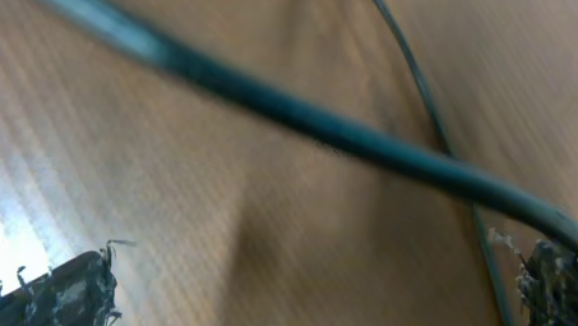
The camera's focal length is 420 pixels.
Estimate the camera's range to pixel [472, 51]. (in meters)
About 0.246 meters.
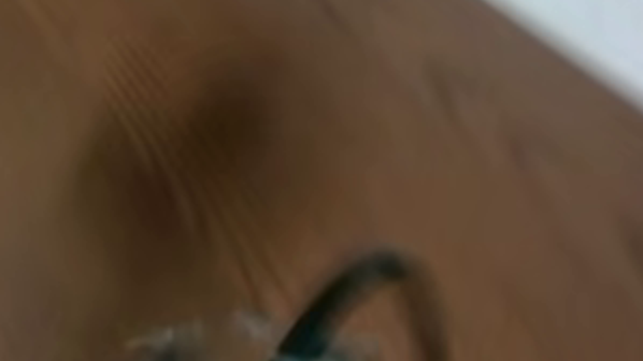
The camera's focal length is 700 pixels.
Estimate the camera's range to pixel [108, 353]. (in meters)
About 0.482 meters.
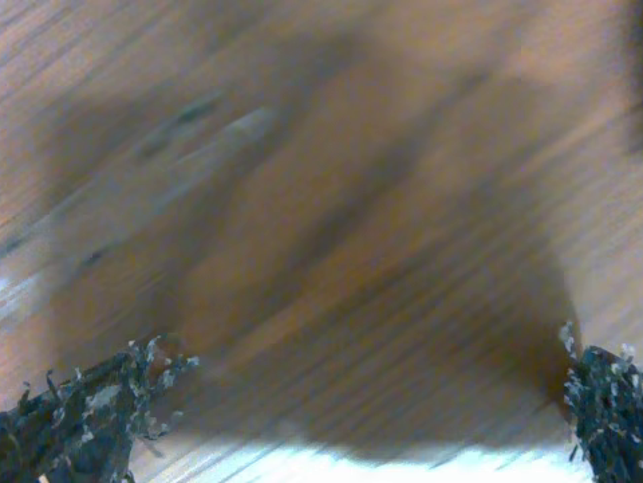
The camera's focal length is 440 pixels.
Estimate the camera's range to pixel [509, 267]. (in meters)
About 0.096 meters.
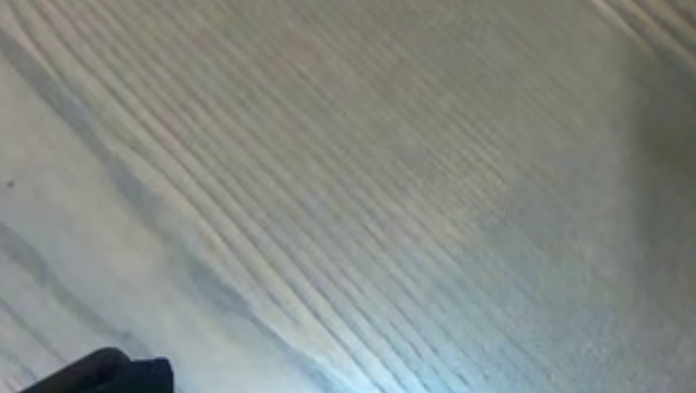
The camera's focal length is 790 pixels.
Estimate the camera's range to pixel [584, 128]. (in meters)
About 0.313 meters.
